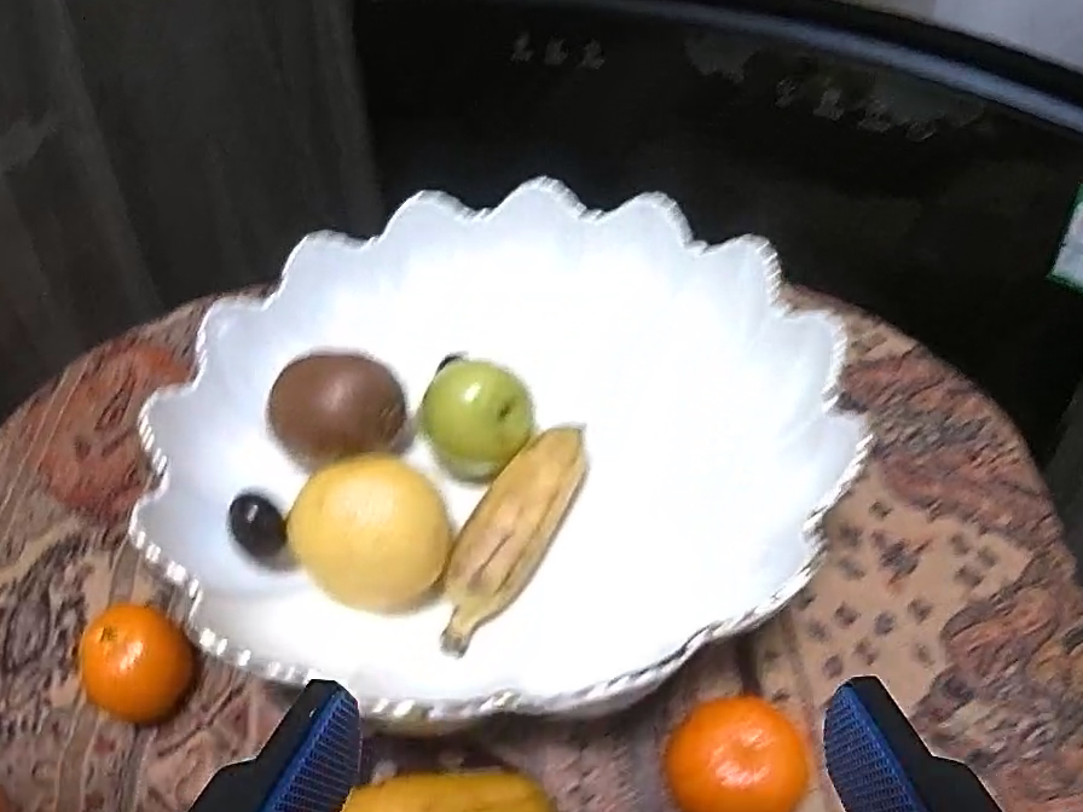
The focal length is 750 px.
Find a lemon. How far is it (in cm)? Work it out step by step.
Position in the image: (369, 529)
Edge pixels: (314, 473), (429, 589)
Size in pixels = sqrt((429 - 314)^2 + (589 - 473)^2) = 163 px
Actual size ≈ 5.9 cm
Distance from the camera = focal length * actual size / size in pixels = 750 * 5.9 / 163 = 27.1 cm
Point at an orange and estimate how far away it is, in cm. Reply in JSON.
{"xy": [737, 759], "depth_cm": 21.2}
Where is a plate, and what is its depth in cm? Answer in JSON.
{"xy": [671, 344], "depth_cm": 35.0}
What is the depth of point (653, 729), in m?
0.254
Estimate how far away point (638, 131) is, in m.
0.460
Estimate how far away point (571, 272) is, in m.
0.372
